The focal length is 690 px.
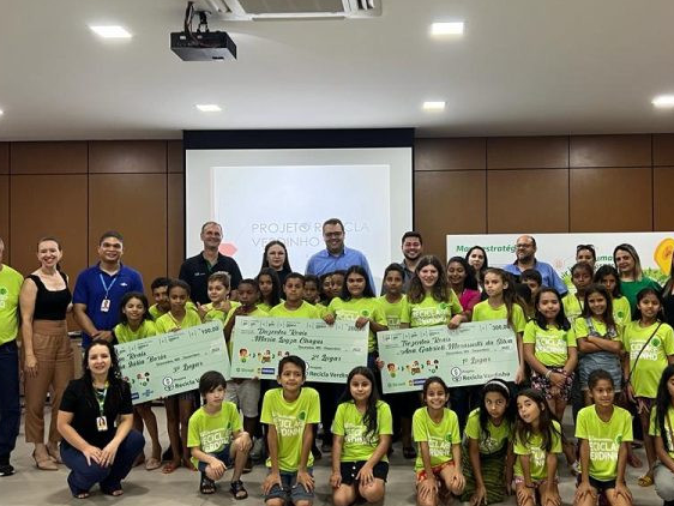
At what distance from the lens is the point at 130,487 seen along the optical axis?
4.65 metres

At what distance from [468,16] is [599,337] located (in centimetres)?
232

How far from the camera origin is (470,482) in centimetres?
417

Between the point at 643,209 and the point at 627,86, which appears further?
the point at 643,209

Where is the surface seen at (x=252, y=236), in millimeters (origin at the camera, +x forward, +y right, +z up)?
(8029, -966, 187)

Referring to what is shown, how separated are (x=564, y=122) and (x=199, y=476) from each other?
5.14m

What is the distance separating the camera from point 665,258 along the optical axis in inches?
298

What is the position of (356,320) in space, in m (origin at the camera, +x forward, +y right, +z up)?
(4.76, 0.14, -0.46)

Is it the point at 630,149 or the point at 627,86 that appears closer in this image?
the point at 627,86

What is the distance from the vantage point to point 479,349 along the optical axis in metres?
4.61

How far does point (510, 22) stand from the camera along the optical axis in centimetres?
425

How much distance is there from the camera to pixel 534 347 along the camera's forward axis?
179 inches

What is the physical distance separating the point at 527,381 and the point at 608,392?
82 centimetres

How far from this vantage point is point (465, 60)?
5083 mm

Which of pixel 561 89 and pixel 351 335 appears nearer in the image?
pixel 351 335

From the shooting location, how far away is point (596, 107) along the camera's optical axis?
6.62m

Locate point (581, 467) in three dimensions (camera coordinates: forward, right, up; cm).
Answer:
(386, 138, -121)

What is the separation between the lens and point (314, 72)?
5.50 meters

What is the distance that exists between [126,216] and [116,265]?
3521mm

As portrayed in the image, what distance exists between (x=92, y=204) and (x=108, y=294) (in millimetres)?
3829

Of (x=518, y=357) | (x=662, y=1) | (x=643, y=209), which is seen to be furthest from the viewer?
(x=643, y=209)

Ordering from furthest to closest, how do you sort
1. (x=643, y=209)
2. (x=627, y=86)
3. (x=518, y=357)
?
(x=643, y=209) → (x=627, y=86) → (x=518, y=357)

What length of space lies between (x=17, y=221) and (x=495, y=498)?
22.9ft
